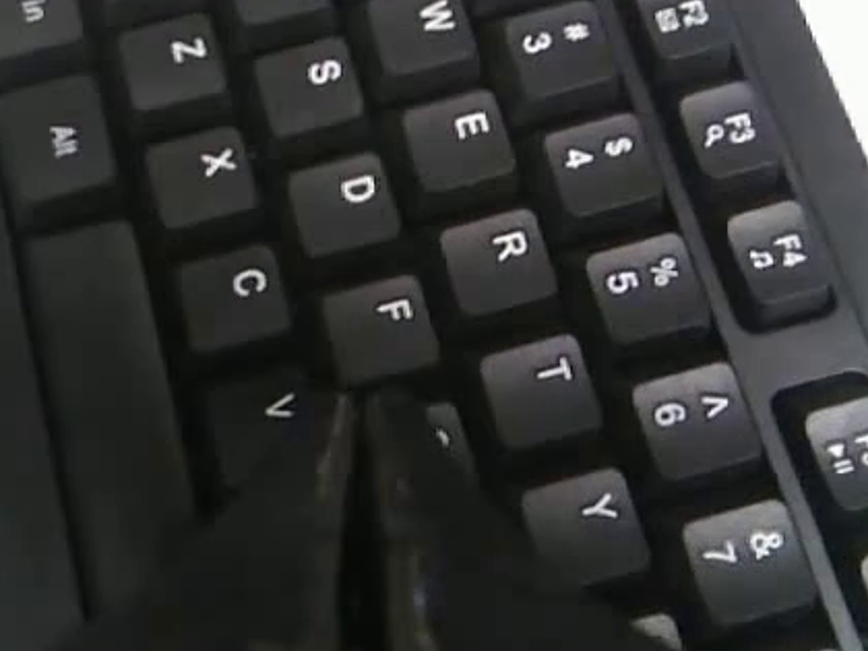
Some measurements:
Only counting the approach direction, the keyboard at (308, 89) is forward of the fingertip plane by 0.05 metres.
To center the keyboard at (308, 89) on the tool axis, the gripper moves 0.01 metres left and 0.04 metres up.
